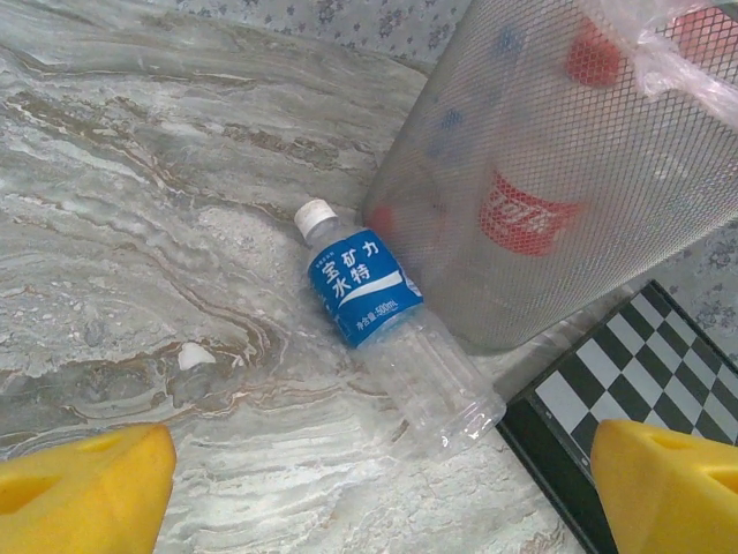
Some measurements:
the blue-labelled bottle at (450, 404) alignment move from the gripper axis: right by 5.2 cm, down by 15.6 cm
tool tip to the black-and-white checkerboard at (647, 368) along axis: 29.4 cm
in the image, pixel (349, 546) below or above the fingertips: below
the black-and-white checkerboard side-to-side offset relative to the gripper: right by 26.4 cm
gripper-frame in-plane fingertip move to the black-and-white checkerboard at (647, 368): right by 26.4 cm, down by 19.9 cm
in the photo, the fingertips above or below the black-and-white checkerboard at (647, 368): below
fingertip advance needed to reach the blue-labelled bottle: 19.2 cm
